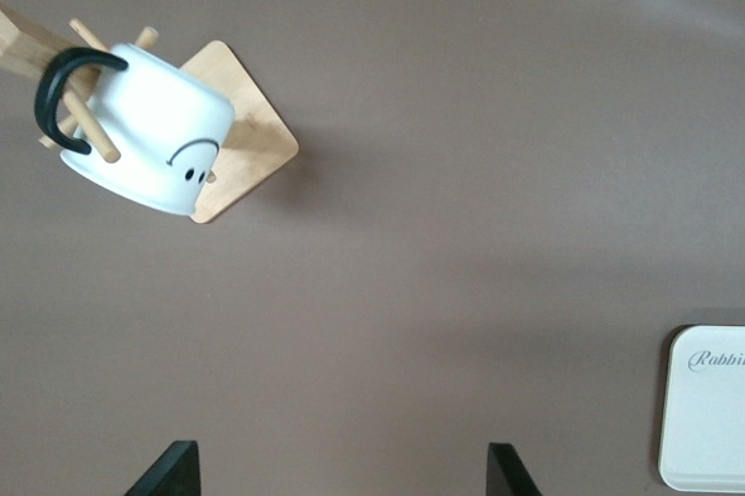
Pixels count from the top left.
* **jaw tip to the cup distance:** 24.5 centimetres
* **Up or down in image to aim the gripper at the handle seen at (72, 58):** up
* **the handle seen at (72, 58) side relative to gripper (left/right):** left
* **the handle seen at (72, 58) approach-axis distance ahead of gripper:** 12.7 centimetres
